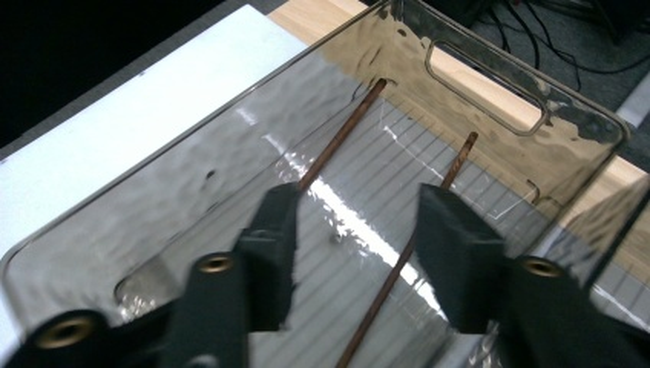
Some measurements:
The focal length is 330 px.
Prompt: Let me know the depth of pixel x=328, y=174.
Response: about 23.8 cm

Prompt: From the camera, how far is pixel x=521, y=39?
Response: about 119.6 cm

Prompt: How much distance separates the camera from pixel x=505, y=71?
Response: about 18.9 cm

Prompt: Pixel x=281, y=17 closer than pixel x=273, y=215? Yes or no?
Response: no

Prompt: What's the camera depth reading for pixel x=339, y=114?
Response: about 26.0 cm

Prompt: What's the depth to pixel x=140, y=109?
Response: about 27.7 cm

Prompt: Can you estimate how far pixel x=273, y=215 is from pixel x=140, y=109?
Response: about 24.9 cm

